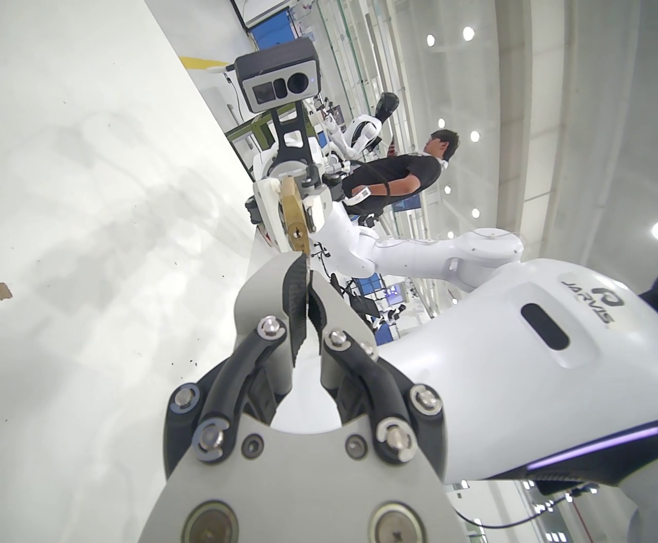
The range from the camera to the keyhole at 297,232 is 0.15 meters.
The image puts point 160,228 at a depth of 0.30 meters.
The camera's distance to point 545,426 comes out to 0.24 meters.
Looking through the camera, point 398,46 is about 4.09 meters away.
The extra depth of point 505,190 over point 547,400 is 3.80 meters.
